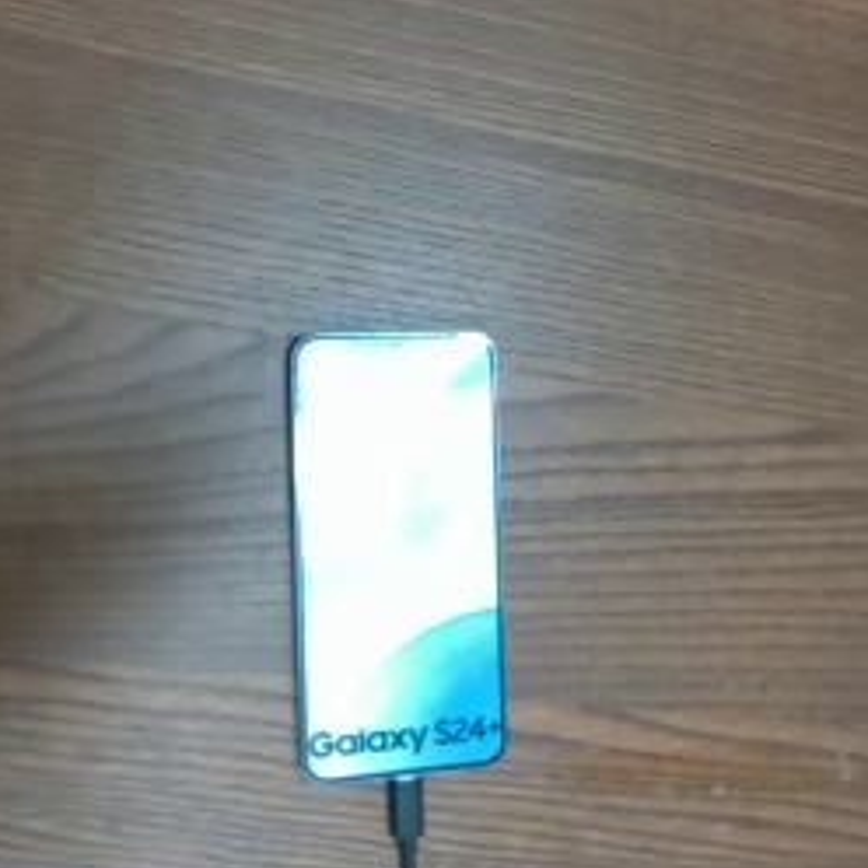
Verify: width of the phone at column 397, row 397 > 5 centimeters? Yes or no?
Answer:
Yes.
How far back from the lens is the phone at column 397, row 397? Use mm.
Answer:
~411 millimeters.
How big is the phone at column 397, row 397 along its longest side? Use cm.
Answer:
~15.7 centimeters.
